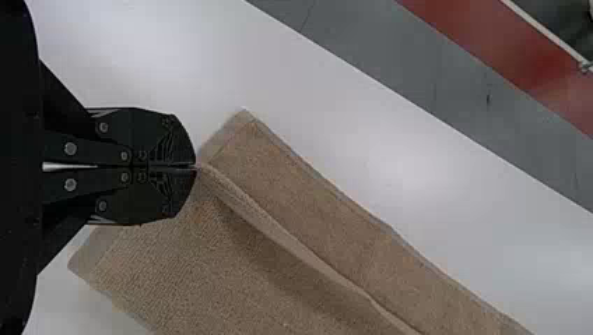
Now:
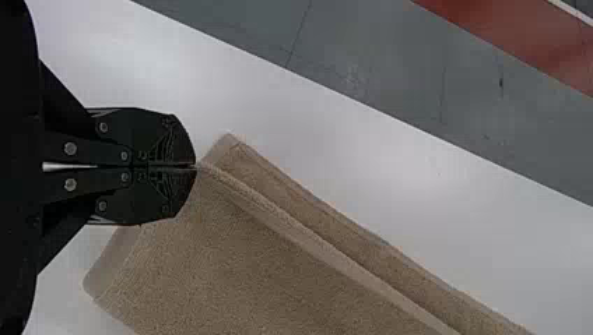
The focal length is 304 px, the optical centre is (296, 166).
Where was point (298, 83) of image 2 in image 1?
[319, 55]
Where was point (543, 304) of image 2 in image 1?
[527, 281]
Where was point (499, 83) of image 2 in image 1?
[487, 98]
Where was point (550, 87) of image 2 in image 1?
[532, 108]
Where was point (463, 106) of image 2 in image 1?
[452, 118]
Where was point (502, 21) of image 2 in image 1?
[493, 42]
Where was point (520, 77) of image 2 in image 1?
[506, 96]
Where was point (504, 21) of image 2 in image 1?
[494, 42]
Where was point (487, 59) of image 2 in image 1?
[477, 75]
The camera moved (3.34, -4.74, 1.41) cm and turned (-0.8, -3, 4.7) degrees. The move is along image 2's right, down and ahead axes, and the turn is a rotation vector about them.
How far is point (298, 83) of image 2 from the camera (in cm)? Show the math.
Same point in image 1: (319, 55)
Lens distortion: small
Corrected for the turn = (319, 55) rotated by (0.8, 3, -4.7) degrees = (326, 47)
Parallax in y = 47 - 83 = -36 px
Pixels from centre = 47 - 166 = -119 px
Depth = (focal length * move down - pixels from centre * move ahead) / parallax = (304 * (-4.74) - (-119) * 1.41) / (-36) = (-1440.96 - (-167.79)) / (-36) = -1273.17 / (-36) = 35.4 cm
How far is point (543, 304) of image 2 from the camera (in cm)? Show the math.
Same point in image 1: (527, 281)
Lens distortion: small
Corrected for the turn = (527, 281) rotated by (0.8, 3, -4.7) degrees = (561, 260)
Parallax in y = 260 - 304 = -44 px
Pixels from centre = 260 - 166 = 94 px
Depth = (focal length * move down - pixels from centre * move ahead) / parallax = (304 * (-4.74) - 94 * 1.41) / (-44) = (-1440.96 - 132.54) / (-44) = -1573.5 / (-44) = 35.8 cm
